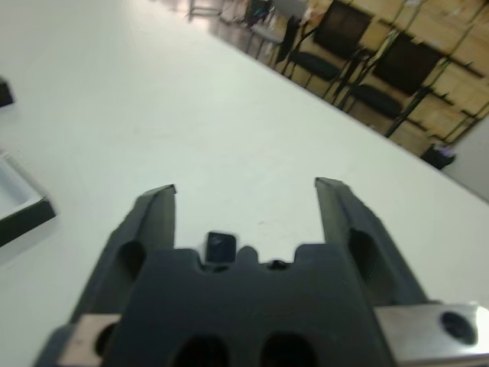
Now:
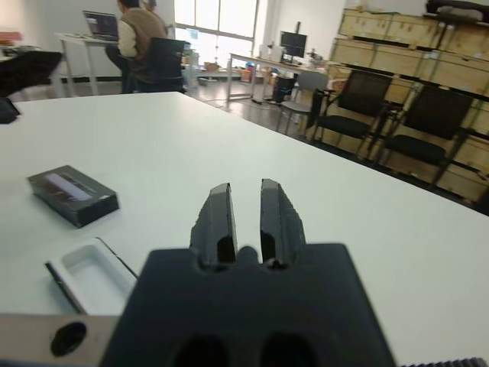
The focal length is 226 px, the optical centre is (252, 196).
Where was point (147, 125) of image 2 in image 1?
[73, 15]
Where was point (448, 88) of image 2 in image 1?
[419, 42]
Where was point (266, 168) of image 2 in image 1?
[216, 86]
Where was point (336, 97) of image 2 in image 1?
[312, 31]
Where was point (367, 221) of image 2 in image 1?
[311, 152]
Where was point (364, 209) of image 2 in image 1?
[310, 141]
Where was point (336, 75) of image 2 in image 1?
[315, 5]
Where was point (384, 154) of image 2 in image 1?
[349, 102]
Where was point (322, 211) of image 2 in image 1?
[269, 137]
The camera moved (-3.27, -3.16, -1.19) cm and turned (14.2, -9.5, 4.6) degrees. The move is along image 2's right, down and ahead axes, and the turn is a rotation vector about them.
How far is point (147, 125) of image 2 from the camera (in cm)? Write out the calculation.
Same point in image 1: (73, 15)
Lens distortion: too large to triangulate
Depth by eye ≈ 57.4 cm
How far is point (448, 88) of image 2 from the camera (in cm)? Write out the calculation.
Same point in image 1: (419, 42)
Lens distortion: small
With the camera's turn undone = (419, 42) rotated by (-14.2, 9.5, -4.6) degrees = (444, 86)
Disparity in x = 444 - 448 = -4 px, too small to triangulate
Depth by eye ≈ 183.6 cm
